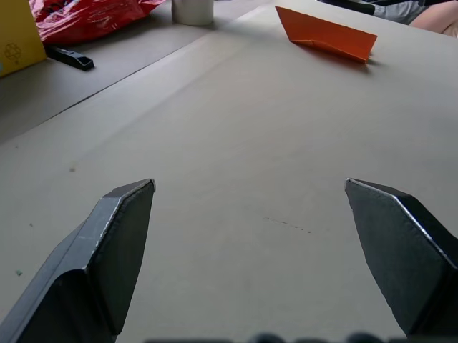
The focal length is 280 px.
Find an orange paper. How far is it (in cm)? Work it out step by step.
Pixel: (347, 42)
Opposite edges: (281, 23), (370, 49)
Span in pixels = sqrt((370 - 281)^2 + (49 - 23)^2) = 93 px
Real span ≈ 12.8 cm
Distance from the camera = focal length * real span / span in pixels = 280 * 12.8 / 93 = 38.5 cm
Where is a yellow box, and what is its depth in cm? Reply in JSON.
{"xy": [21, 46], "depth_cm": 28.9}
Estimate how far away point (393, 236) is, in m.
0.075
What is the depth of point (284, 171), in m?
0.224
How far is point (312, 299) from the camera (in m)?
0.153
